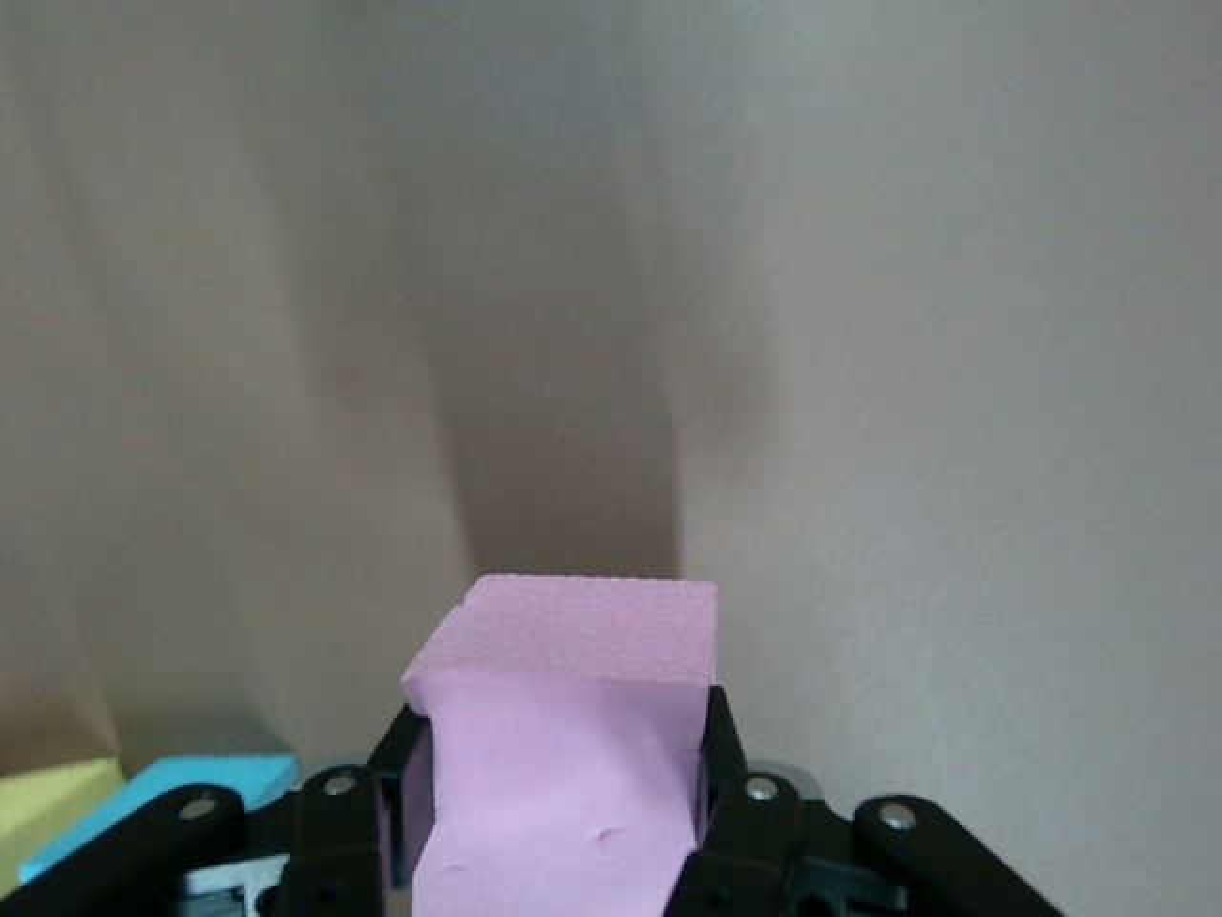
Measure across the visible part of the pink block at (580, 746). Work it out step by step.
True span ≈ 4.8 cm
Opposite edges: (436, 746), (697, 746)
Apparent span = 697 − 436 = 261 px
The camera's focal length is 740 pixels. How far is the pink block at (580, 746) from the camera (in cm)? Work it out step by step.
Depth = focal length × true span / apparent span = 740 × 4.8 / 261 = 13.6 cm
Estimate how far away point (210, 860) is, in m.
0.10
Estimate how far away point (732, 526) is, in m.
0.23
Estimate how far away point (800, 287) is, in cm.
21.5
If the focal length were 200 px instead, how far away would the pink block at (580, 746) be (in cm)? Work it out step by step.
Depth = focal length × true span / apparent span = 200 × 4.8 / 261 = 3.7 cm
